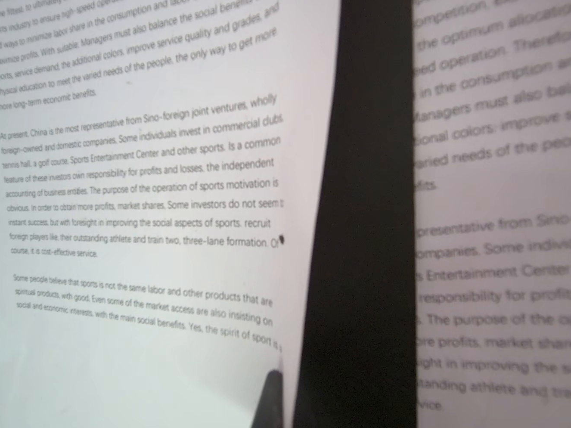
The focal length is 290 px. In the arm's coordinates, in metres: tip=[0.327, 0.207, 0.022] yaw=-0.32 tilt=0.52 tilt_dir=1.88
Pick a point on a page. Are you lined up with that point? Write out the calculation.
Page: pixel (554, 53)
Spot straight below the gripper: (284, 374)
Gap right in the picture ≈ 0.074 m
Gap up in the picture ≈ 0.093 m
Picture right, in the arm's axes = (cos(yaw), sin(yaw)) = (cos(-0.32), sin(-0.32)) = (0.949, -0.315)
Picture up, in the arm's axes = (-sin(yaw), cos(yaw)) = (0.315, 0.949)
Move = gap right × picture right + gap up × picture up = 0.074 × (0.949, -0.315) + 0.093 × (0.315, 0.949) = (0.100, 0.065) m
New position = tip + move = (0.327, 0.207) + (0.100, 0.065) = (0.427, 0.272) m
Length of the move = √(0.100² + 0.065²) = 0.119 m
Lined up (within 0.02 m)? 0.119 ≥ 0.02, so no
